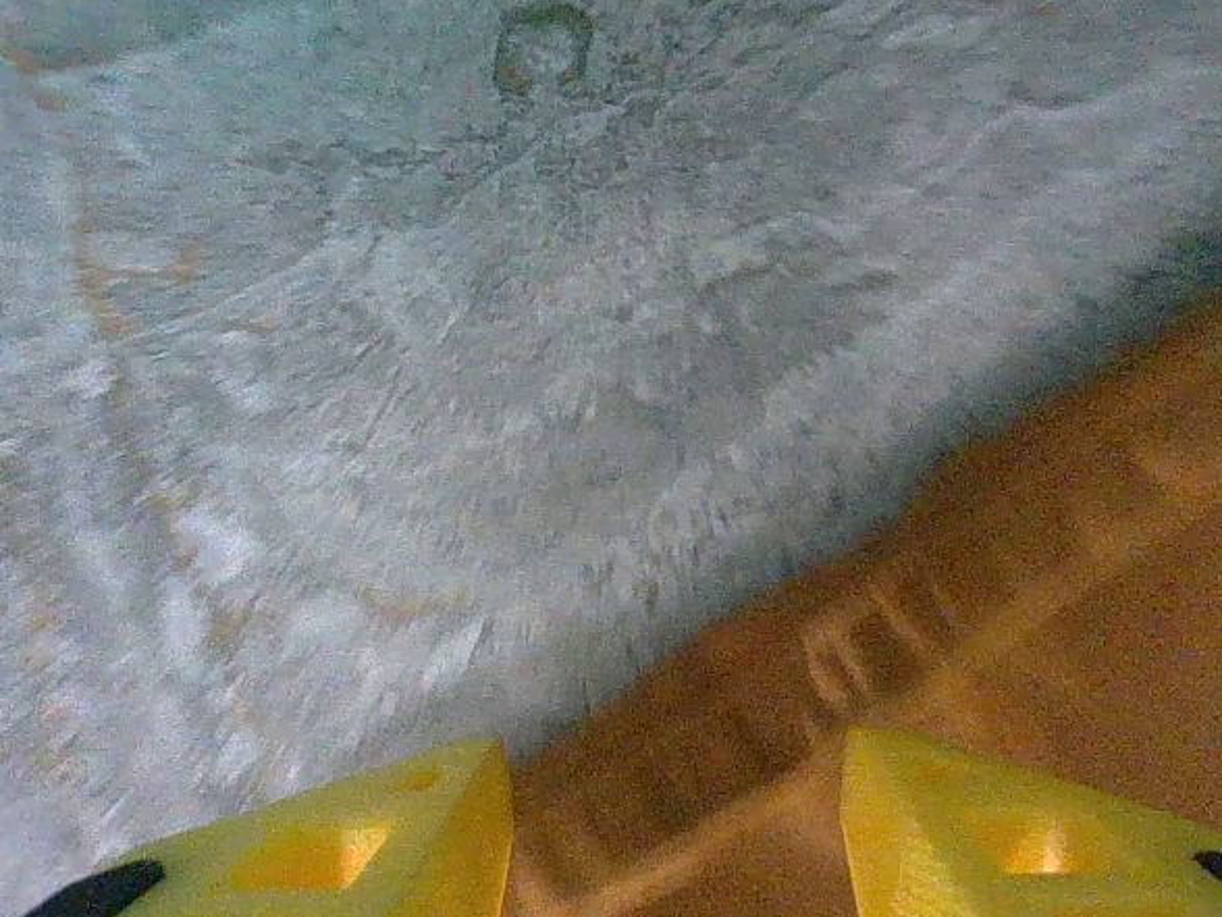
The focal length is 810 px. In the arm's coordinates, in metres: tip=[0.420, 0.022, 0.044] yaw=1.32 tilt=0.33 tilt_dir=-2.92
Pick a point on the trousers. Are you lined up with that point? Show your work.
Trousers: pixel (1123, 570)
Going straight down, the gripper lands at: (698, 696)
Gap right in the image ~ 0.055 m
Gap up in the image ~ 0.019 m
Image right, in the arm's axes = (cos(yaw), sin(yaw)) = (cos(1.32), sin(1.32)) = (0.248, 0.969)
Image up, in the arm's axes = (-sin(yaw), cos(yaw)) = (-0.969, 0.248)
Move = gap right * image right + gap up * image up = 0.055 * (0.248, 0.969) + 0.019 * (-0.969, 0.248) = (-0.005, 0.058) m
Target = tip + move = (0.420, 0.022) + (-0.005, 0.058) = (0.415, 0.080) m
Distance to move = sqrt((-0.005)**2 + 0.058**2) = 0.058 m
Lined up (within 0.02 m)? 0.058 >= 0.02, so no
